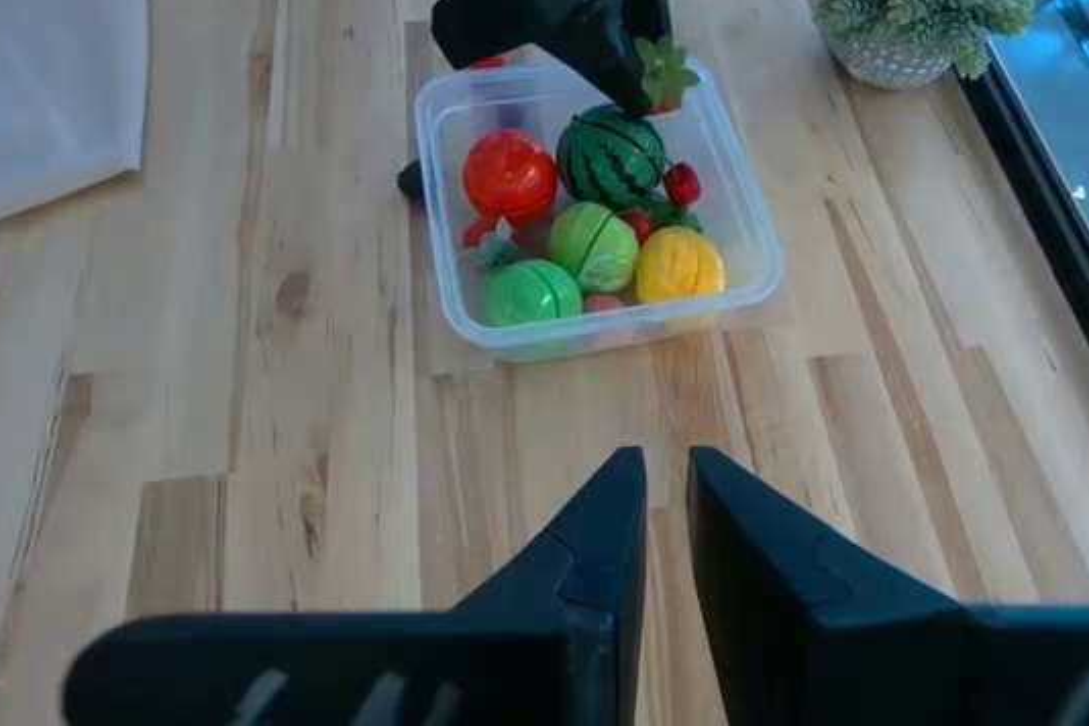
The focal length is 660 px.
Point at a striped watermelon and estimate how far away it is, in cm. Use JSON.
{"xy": [610, 158], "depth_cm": 37.9}
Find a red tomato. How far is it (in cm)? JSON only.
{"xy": [510, 178], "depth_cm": 40.5}
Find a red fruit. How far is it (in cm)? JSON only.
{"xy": [684, 188], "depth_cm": 40.0}
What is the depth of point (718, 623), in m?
0.09
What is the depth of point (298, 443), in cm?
35.6
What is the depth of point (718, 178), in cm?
39.9
